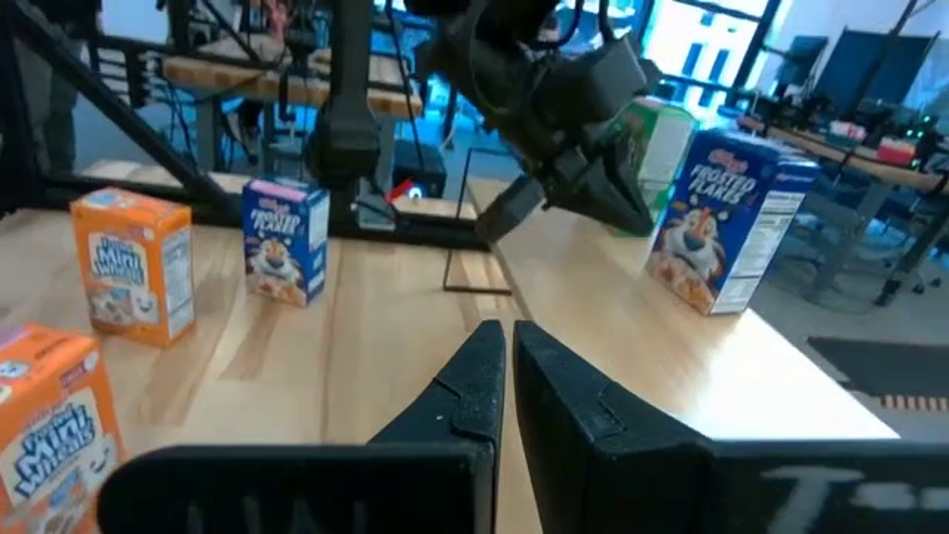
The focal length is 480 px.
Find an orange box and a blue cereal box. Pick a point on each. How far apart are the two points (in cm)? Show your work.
Orange box: pixel (129, 227), depth ≈ 37.5 cm
Blue cereal box: pixel (746, 175), depth ≈ 32.5 cm
Difference across the image ≈ 45.7 cm
Depth difference = 37.5 - 32.5 = 5.0 cm
Distance = √(difference across the image² + depth difference²) = √(45.7² + 5.0²) = 46.0 cm
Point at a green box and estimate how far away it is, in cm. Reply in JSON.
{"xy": [654, 123], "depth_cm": 41.5}
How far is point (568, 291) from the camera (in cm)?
35.3
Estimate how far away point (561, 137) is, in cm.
32.6
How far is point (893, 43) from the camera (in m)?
3.17
